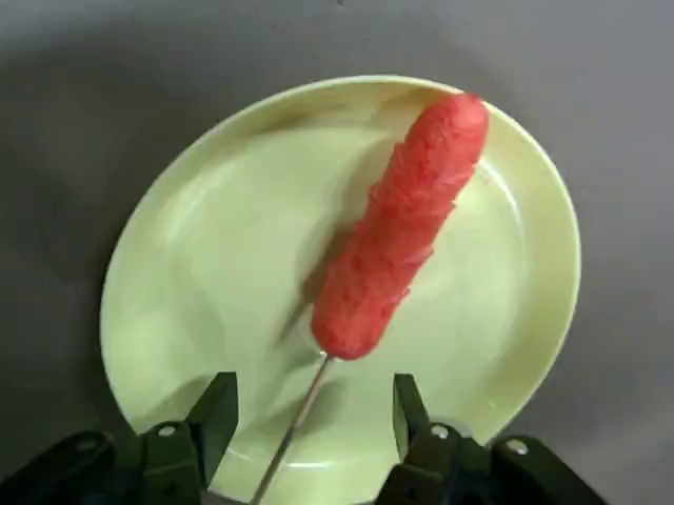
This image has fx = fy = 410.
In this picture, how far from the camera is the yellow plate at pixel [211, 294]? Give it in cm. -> 14.5cm
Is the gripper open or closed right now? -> It's open.
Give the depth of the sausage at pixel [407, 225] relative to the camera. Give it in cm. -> 12.1cm
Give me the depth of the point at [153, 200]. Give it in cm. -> 12.0cm
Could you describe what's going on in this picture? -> A red sausage-like item on a thin stick lies across a pale yellow-green round plate, which rests on a plain grey surface. Two black gripper fingers reach in from the bottom edge of the view, on either side of the stick.
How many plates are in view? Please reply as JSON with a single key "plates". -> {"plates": 1}
